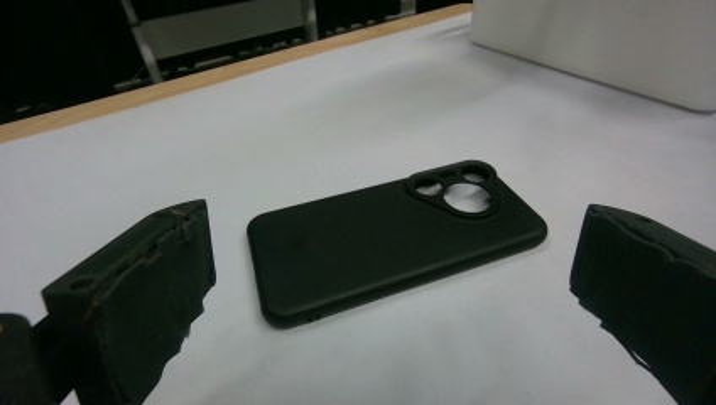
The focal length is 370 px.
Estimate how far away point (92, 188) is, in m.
0.258
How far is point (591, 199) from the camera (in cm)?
23.6
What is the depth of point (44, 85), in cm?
149.5
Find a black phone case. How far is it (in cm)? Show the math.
Pixel: (347, 248)
Opposite edges: (256, 275), (525, 204)
Span in the image = sqrt((525 - 256)^2 + (275 - 204)^2) = 278 px
Actual span ≈ 16.0 cm
Depth = focal length * actual span / span in the image = 370 * 16.0 / 278 = 21.3 cm
